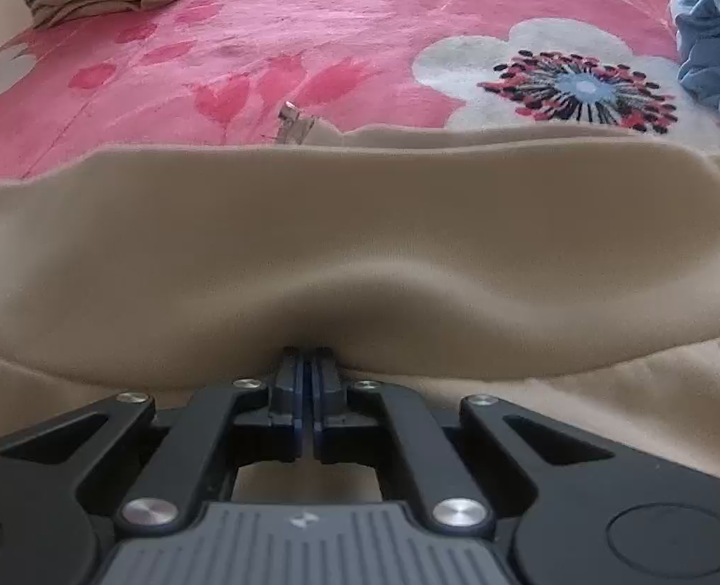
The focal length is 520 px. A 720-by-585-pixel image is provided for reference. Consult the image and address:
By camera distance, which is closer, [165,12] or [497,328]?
[497,328]

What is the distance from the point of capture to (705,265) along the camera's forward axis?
0.455 ft

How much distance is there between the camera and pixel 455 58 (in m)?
0.33

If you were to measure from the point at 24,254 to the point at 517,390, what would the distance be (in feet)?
0.51

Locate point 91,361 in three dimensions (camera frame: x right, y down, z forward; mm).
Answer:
(-71, 20, 128)

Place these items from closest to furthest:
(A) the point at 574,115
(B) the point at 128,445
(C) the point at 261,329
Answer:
(B) the point at 128,445 → (C) the point at 261,329 → (A) the point at 574,115

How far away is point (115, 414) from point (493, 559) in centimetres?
5.9

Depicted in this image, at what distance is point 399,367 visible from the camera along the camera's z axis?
0.13 m

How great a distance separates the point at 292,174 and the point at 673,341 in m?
0.12

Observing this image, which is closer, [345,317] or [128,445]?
[128,445]

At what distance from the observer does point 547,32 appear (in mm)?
359

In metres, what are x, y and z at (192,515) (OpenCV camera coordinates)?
(-0.019, 0.027, 0.057)

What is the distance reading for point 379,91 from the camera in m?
0.30

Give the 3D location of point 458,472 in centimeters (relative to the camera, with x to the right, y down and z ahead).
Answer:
(1.4, 2.4, 6.7)

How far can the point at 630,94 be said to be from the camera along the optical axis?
0.29 m

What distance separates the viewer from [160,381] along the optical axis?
12.7cm

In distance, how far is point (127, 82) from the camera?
34.4 cm

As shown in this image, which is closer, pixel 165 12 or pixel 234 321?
pixel 234 321

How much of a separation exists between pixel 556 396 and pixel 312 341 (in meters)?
0.06

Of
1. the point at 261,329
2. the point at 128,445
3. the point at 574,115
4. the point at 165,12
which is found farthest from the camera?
the point at 165,12

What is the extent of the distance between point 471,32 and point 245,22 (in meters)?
0.20

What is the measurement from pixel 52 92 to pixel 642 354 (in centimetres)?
42.9

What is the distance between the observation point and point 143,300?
136 mm
